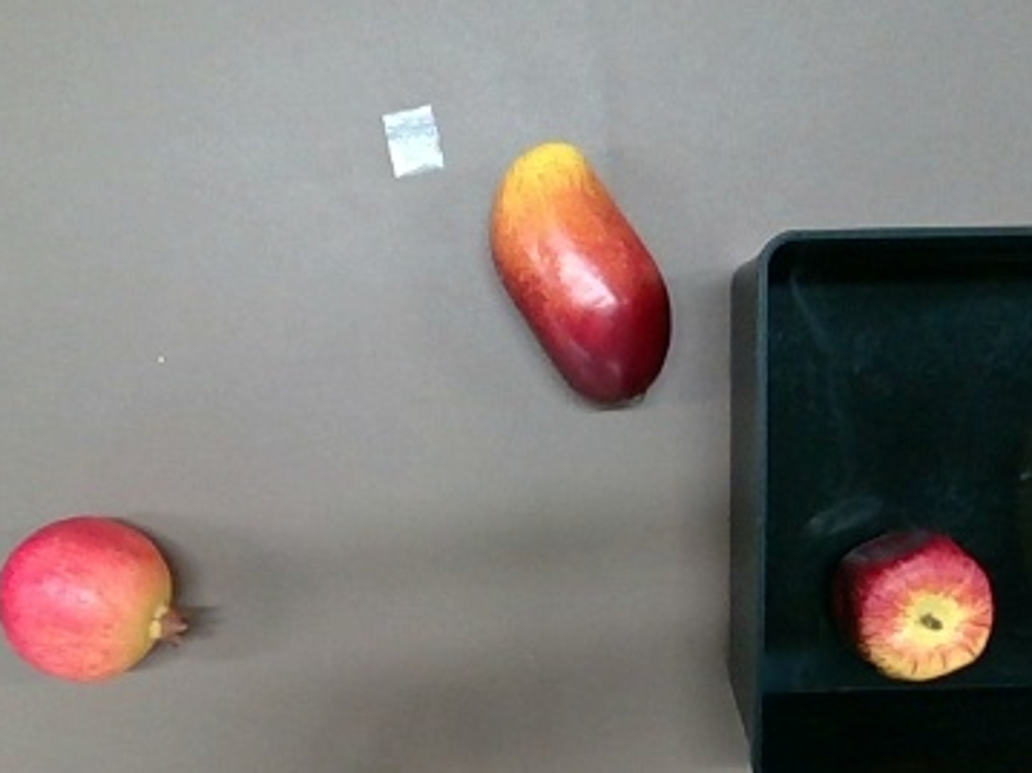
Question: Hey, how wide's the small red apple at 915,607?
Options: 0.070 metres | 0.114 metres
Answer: 0.070 metres

